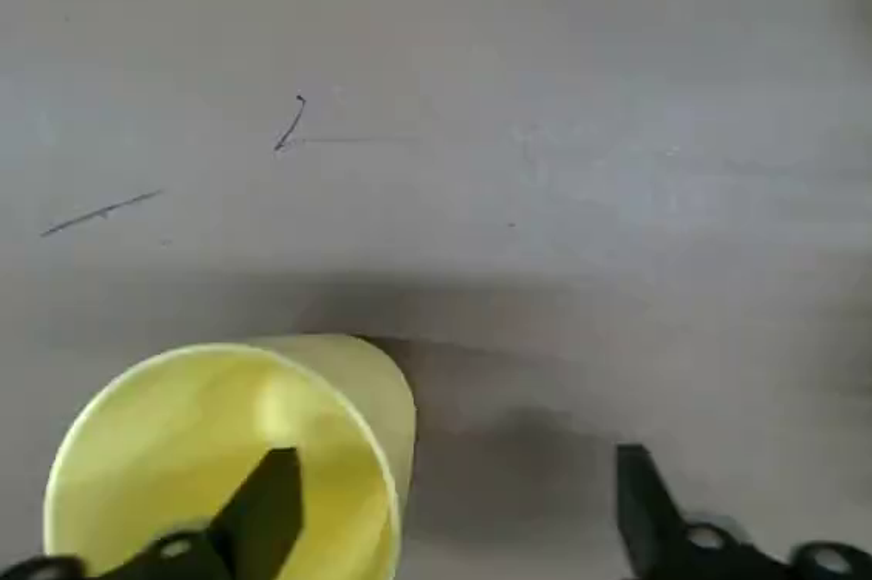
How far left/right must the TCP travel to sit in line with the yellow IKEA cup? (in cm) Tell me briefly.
Just about 7.6 centimeters left.
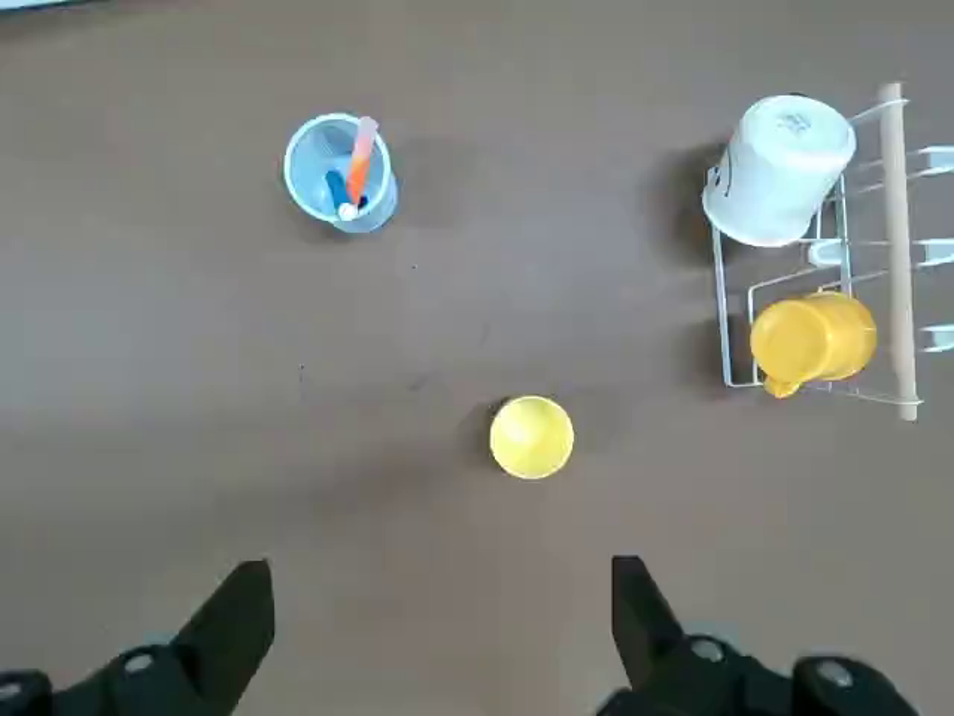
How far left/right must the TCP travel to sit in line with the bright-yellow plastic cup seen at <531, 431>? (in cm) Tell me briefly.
Just about 5.7 centimeters right.
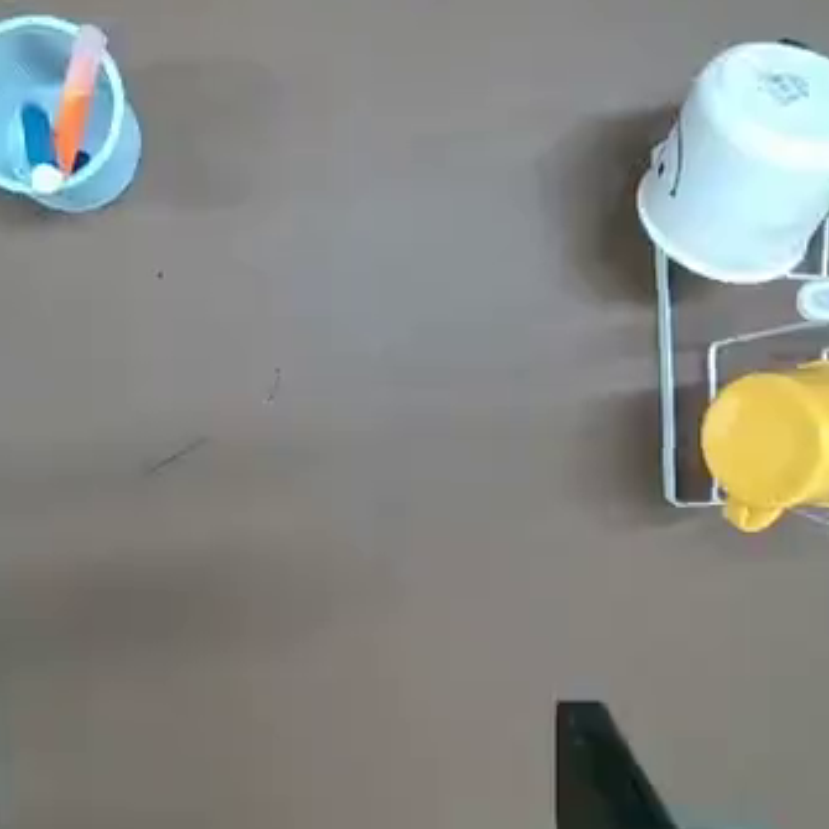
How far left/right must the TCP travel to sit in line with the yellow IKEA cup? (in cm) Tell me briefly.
Just about 22.7 centimeters right.
